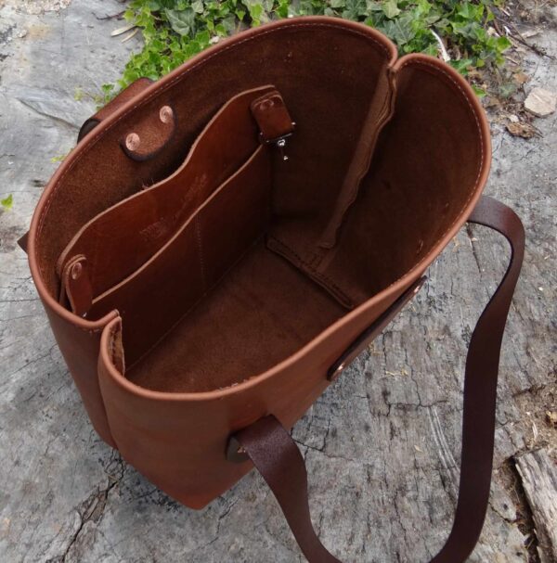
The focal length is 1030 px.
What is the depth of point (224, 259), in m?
0.93
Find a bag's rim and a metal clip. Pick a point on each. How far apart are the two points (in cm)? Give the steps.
Bag's rim: at (165, 86), depth ~ 79.2 cm
Metal clip: at (278, 142), depth ~ 90.1 cm
Offset across the image ~ 9.2 cm
Depth offset = 90.1 - 79.2 = 10.9 cm
Distance = sqrt(offset across the image**2 + depth offset**2) = sqrt(9.2**2 + 10.9**2) = 14.3 cm
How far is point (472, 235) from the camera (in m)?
0.99
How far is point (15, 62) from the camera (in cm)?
100.5
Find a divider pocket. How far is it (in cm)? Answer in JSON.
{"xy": [161, 202], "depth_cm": 82.1}
